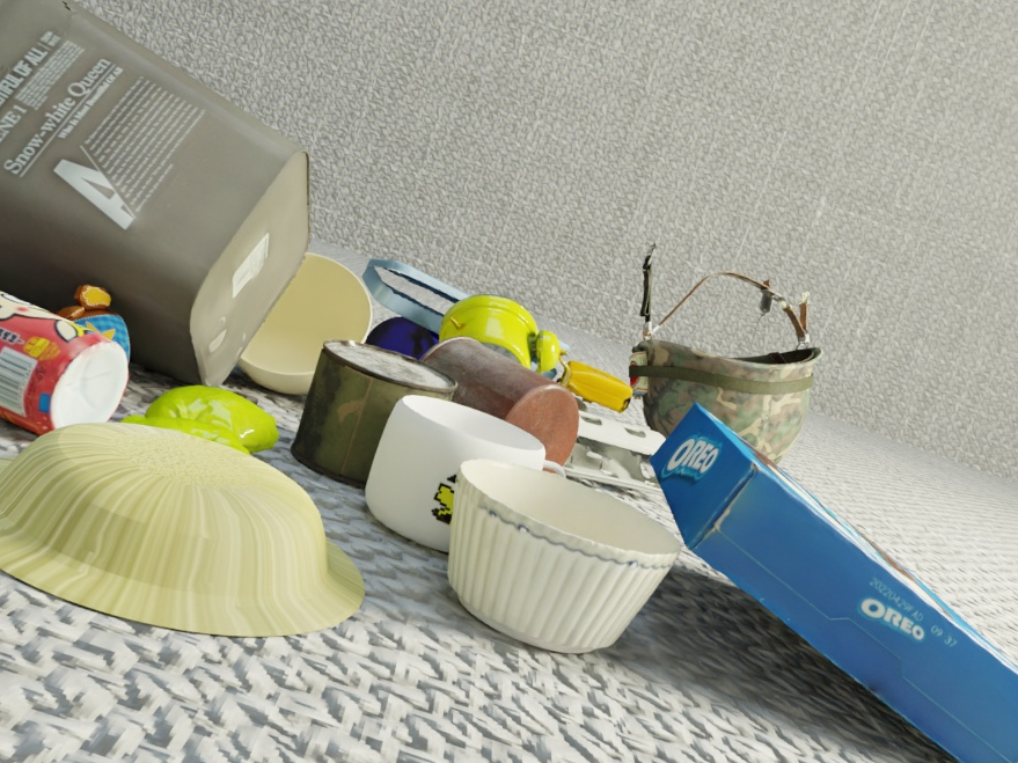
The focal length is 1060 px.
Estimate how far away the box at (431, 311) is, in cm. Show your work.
Endpoints: (362, 276), (568, 352)
Actual size ≈ 19.5 cm
Apparent size = √((568 − 362)² + (352 − 276)²) = 220 px
Depth = focal length × actual size / apparent size = 1060 × 19.5 / 220 = 94.0 cm
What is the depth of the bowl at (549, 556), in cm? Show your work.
Endpoints: (455, 489), (675, 562)
Actual size ≈ 11.4 cm
Apparent size = √((675 − 455)² + (562 − 489)²) = 232 px
Depth = focal length × actual size / apparent size = 1060 × 11.4 / 232 = 52.1 cm
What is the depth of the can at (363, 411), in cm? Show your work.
Endpoints: (394, 351), (352, 484)
Actual size ≈ 9.0 cm
Apparent size = √((394 − 352)² + (484 − 351)²) = 139 px
Depth = focal length × actual size / apparent size = 1060 × 9.0 / 139 = 68.6 cm
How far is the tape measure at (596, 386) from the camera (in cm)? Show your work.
Endpoints: (562, 373), (630, 399)
Actual size ≈ 6.7 cm
Apparent size = √((630 − 562)² + (399 − 373)²) = 73 px
Depth = focal length × actual size / apparent size = 1060 × 6.7 / 73 = 97.3 cm
